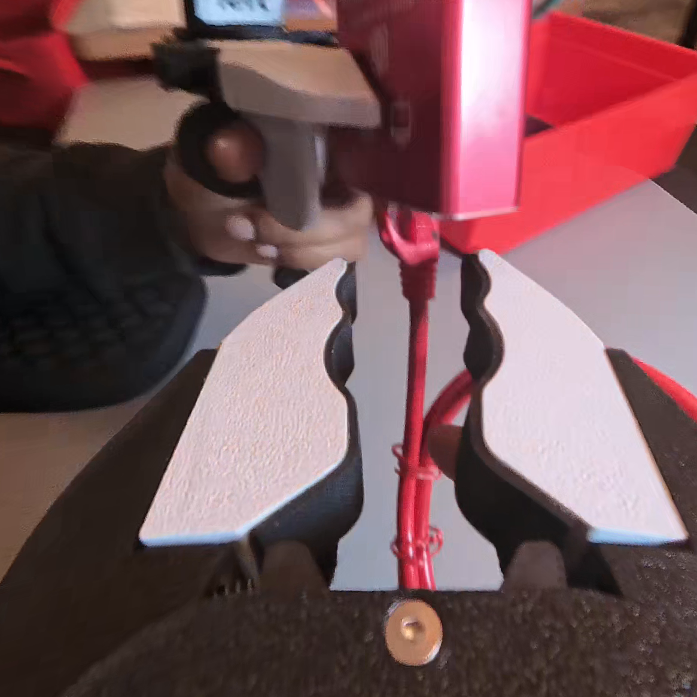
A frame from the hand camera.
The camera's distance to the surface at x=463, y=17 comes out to 81 mm.
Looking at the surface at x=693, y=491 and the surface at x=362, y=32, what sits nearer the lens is the surface at x=693, y=491.
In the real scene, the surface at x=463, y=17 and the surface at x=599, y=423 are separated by 77 mm, point to point.
